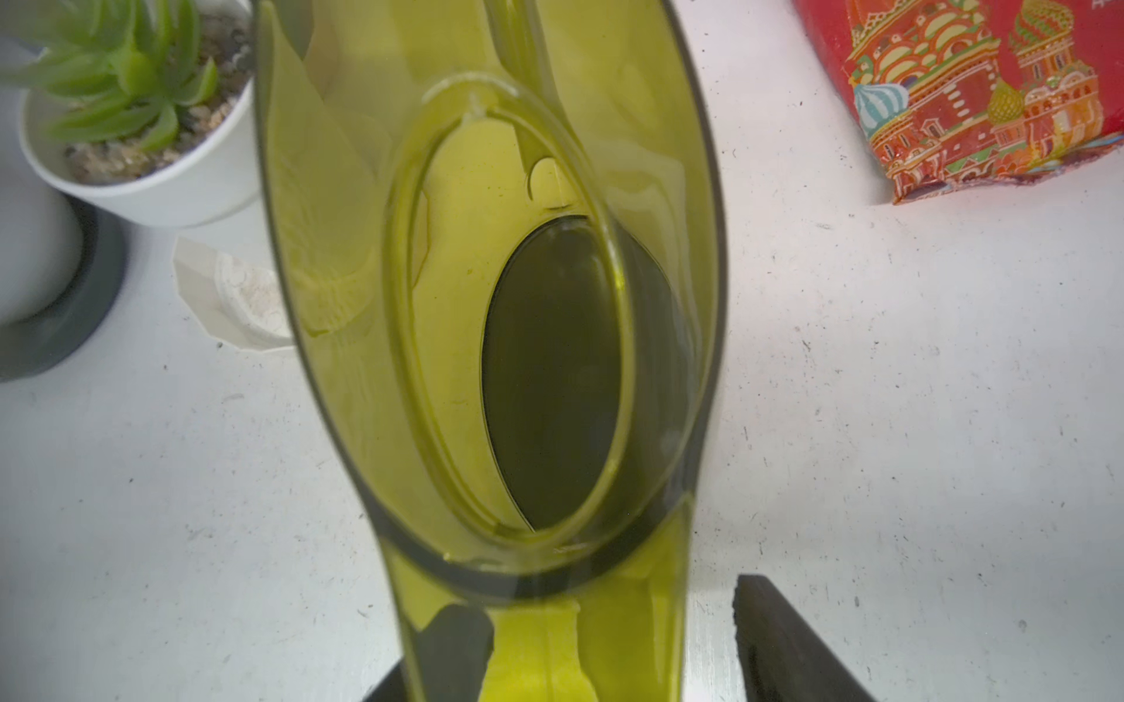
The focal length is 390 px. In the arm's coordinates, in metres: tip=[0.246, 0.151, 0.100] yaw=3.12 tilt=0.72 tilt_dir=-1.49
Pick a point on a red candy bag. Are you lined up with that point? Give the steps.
Red candy bag: at (981, 89)
Where the gripper would land if lowered vertically: (617, 535)
Offset right in the picture: about 0.175 m
Offset up in the picture: about 0.195 m
Picture right, in the arm's axes = (cos(yaw), sin(yaw)) = (cos(3.12), sin(3.12)) = (-1.000, 0.022)
Picture up, in the arm's axes = (-sin(yaw), cos(yaw)) = (-0.022, -1.000)
Move = offset right * picture right + offset up * picture up = 0.175 * (-1.000, 0.022) + 0.195 * (-0.022, -1.000) = (-0.179, -0.191) m
Target = tip + move = (0.246, 0.151) + (-0.179, -0.191) = (0.067, -0.040) m
Length of the move = sqrt((-0.179)^2 + (-0.191)^2) = 0.262 m
Lined up (within 0.02 m)? 0.262 >= 0.02, so no
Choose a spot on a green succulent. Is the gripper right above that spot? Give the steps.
Green succulent: at (119, 62)
Where the gripper would land if lowered vertically: (617, 535)
Offset right in the picture: about -0.161 m
Offset up in the picture: about 0.147 m
Picture right, in the arm's axes = (cos(yaw), sin(yaw)) = (cos(3.12), sin(3.12)) = (-1.000, 0.022)
Picture up, in the arm's axes = (-sin(yaw), cos(yaw)) = (-0.022, -1.000)
Move = offset right * picture right + offset up * picture up = -0.161 * (-1.000, 0.022) + 0.147 * (-0.022, -1.000) = (0.158, -0.151) m
Target = tip + move = (0.246, 0.151) + (0.158, -0.151) = (0.404, 0.000) m
Length of the move = sqrt(0.158^2 + (-0.151)^2) = 0.219 m
Lined up (within 0.02 m)? 0.219 >= 0.02, so no
